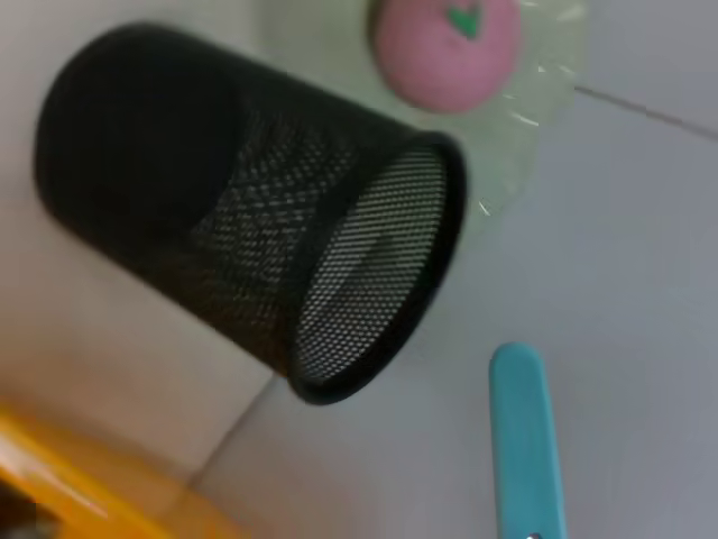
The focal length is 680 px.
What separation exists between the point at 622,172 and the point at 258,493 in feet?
0.946

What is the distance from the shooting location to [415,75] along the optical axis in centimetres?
29.3

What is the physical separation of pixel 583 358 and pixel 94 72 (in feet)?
0.935

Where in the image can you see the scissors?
[524, 439]

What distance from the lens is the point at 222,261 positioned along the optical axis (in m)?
0.174

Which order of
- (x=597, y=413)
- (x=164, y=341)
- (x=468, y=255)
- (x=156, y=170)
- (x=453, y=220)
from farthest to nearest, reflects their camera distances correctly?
(x=468, y=255) > (x=597, y=413) > (x=164, y=341) > (x=453, y=220) > (x=156, y=170)

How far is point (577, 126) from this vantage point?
445 millimetres

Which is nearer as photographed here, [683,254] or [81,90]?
[81,90]

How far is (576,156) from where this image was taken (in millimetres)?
435

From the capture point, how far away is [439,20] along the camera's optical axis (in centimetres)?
28.4

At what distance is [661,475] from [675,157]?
0.194m

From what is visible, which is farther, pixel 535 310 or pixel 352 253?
pixel 535 310

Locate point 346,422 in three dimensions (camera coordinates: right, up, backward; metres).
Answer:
(-0.011, -0.085, -0.382)

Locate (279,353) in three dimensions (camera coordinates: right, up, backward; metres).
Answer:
(-0.022, -0.021, -0.173)

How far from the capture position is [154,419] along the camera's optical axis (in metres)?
0.316

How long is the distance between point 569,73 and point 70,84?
0.955ft

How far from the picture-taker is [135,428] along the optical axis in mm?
307

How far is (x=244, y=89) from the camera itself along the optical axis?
192 millimetres
